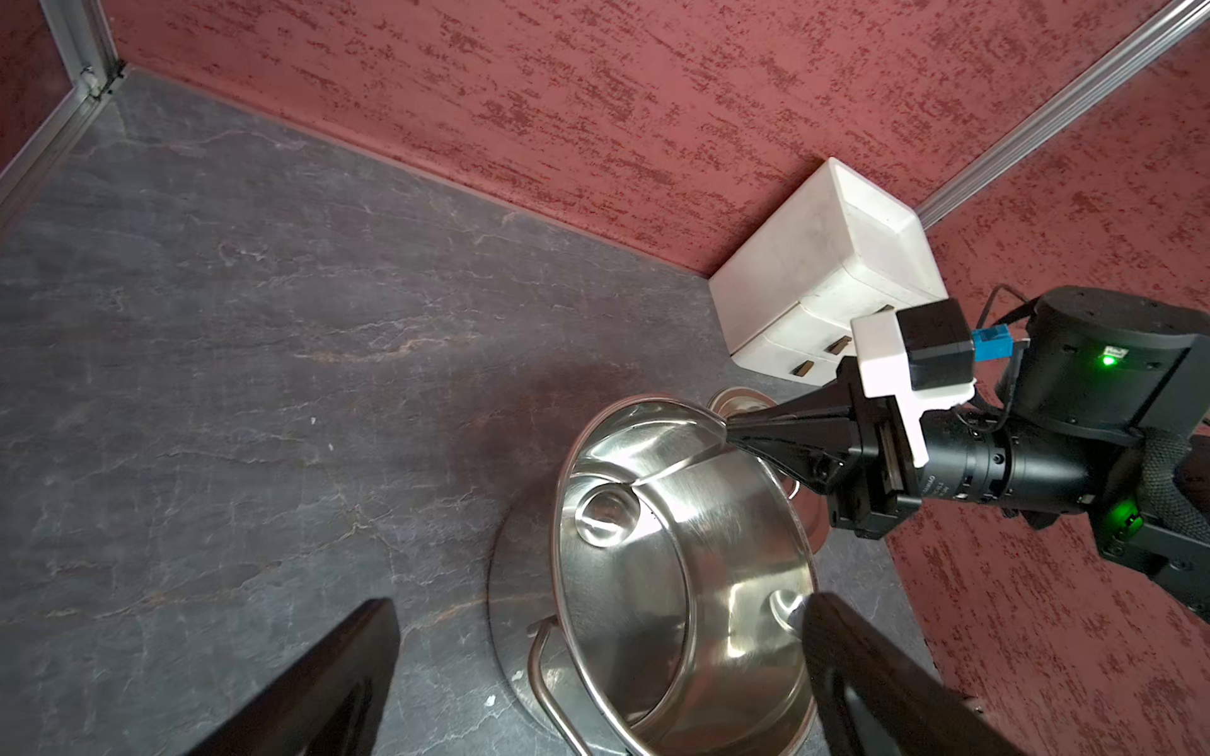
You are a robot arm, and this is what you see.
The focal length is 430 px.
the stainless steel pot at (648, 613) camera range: 0.464 m.
